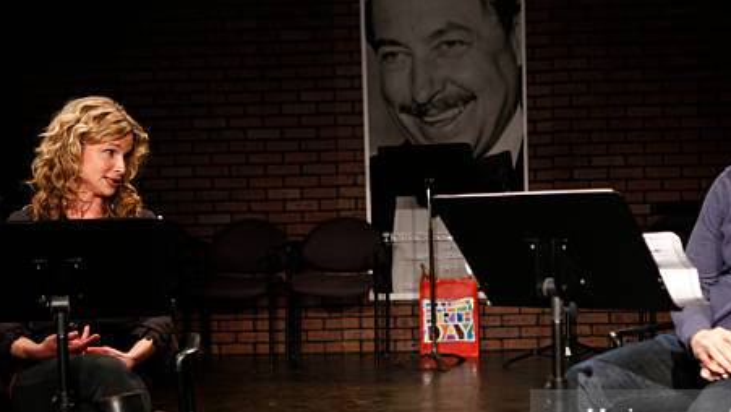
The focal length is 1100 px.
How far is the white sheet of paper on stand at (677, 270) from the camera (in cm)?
232.6
